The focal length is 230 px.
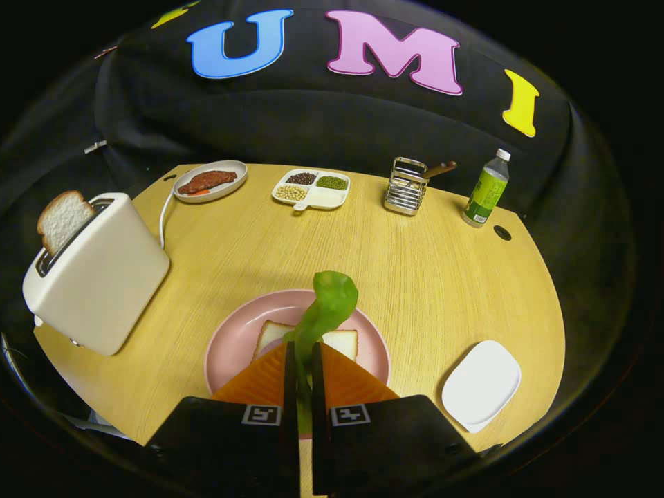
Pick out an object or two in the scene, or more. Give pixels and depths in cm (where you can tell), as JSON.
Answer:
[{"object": "cream toaster", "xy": [103, 277]}, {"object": "wire holder", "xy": [404, 191]}, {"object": "pink plate", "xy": [234, 333], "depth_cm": 23.2}, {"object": "leafy greens", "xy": [324, 315]}, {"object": "oval plate", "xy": [183, 185], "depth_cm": 48.4}, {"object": "clear bottle", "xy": [486, 191]}]

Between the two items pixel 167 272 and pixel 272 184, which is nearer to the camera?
pixel 167 272

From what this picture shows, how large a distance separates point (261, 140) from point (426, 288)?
617 millimetres

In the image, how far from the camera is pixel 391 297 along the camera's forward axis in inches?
12.28

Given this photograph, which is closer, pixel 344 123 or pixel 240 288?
pixel 240 288

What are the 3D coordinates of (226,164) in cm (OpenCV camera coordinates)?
(-28.9, -27.7, 54.9)

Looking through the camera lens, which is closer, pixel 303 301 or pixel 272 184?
pixel 303 301

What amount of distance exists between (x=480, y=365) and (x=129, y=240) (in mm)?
506

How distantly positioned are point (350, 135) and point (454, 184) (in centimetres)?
36.2

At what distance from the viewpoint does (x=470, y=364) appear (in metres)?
0.224

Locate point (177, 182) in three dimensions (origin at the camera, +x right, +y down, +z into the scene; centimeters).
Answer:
(-40.1, -20.9, 47.5)

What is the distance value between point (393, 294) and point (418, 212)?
252 mm

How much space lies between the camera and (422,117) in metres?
0.476

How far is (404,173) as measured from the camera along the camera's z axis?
1.311ft

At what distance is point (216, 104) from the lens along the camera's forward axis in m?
0.475

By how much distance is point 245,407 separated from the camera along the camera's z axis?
6.0cm

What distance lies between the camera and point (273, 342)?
222mm

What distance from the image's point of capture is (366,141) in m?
0.562
